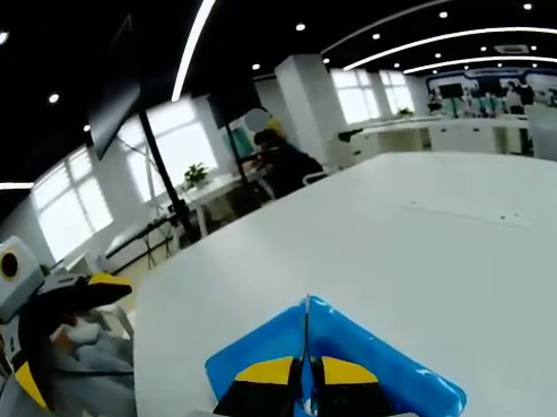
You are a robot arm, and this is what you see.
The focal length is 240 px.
1. Camera distance of pixel <292, 316>, in centimeters? Leave out the unit.
20.0
2. Give me the range from the camera to pixel <458, 84>. (Unit: centimeters) Leave out the unit.
350.1
3. What's the straight distance from pixel <377, 102> over to pixel <458, 84>, in centimeters? Leave out the unit.
223.0
4. What's the distance between pixel <476, 279> and pixel <292, 316>, in centimeters? Leave out the unit.
21.7
5. How far from pixel <421, 194> is pixel <266, 368>, in centimeters? Leave out the unit.
52.8
6. Say the depth of pixel <421, 194>. (Unit: centimeters) Leave out the unit.
47.6
7. What's the additional depth of pixel <377, 102> compared with pixel <416, 301>, in centimeters? Leave out the unit.
519.0
8. Camera-to-pixel <476, 279> range, in centimeters? Leave out the unit.
19.6
